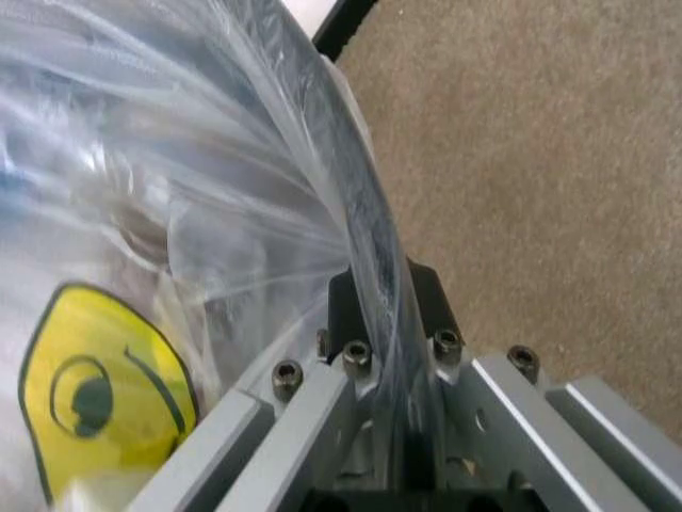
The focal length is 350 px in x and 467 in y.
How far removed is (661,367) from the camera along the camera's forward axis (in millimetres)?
291

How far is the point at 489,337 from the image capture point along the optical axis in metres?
0.364

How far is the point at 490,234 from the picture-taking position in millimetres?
379

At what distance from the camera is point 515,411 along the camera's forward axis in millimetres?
69

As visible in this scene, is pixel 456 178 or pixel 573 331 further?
pixel 456 178

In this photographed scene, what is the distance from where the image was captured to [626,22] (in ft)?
1.121

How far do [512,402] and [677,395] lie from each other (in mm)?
333

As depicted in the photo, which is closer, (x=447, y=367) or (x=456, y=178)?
(x=447, y=367)

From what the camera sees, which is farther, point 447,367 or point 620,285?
point 620,285

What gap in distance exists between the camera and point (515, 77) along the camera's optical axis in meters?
0.390

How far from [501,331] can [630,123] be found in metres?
0.192

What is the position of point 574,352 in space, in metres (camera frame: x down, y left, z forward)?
(0.066, -0.225, 0.323)

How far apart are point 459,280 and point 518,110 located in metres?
0.156

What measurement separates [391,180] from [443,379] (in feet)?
1.229

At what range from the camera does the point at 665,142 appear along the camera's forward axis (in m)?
0.312

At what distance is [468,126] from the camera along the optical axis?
0.409 m

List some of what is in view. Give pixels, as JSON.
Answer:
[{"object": "yellow smiley", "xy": [101, 384]}]

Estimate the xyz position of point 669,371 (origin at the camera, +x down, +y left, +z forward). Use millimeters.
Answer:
(71, -282, 289)
